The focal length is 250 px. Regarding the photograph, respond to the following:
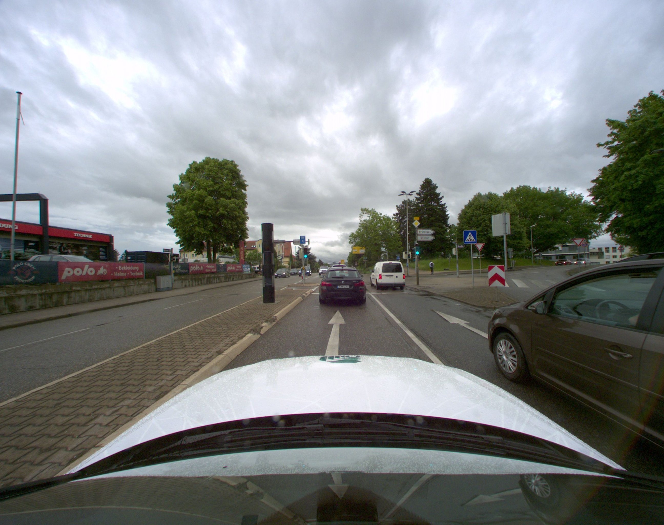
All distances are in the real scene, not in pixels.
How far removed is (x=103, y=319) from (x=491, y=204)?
56.3 meters

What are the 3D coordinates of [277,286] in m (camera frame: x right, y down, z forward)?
(-4.63, 1.97, 19.52)

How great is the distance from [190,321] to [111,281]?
36.7ft

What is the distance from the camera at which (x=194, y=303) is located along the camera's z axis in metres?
11.1

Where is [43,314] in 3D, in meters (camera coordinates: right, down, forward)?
(-11.08, 1.99, 9.40)

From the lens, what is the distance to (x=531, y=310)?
266 centimetres

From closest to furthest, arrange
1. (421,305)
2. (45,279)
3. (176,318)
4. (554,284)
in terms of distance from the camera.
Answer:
(554,284), (176,318), (421,305), (45,279)

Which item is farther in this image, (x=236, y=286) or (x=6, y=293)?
(x=236, y=286)

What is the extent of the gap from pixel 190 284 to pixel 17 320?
13.0m

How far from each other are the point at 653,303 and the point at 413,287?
49.2 feet

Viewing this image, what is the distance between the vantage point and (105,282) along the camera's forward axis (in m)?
13.6

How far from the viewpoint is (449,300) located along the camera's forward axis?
10.1 meters

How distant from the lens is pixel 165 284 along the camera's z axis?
58.0ft

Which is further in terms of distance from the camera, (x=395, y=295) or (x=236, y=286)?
(x=236, y=286)

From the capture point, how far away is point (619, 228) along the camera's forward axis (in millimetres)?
28554

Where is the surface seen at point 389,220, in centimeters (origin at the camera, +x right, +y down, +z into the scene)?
(1049, -794, 4949)

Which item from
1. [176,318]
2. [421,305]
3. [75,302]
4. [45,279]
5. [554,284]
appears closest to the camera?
[554,284]

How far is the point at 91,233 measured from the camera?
29632mm

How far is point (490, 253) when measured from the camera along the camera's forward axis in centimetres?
5061

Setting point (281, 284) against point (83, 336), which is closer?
point (83, 336)

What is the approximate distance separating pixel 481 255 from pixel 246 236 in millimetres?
46532

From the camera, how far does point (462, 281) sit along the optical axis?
1862cm

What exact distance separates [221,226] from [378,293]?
30.7m
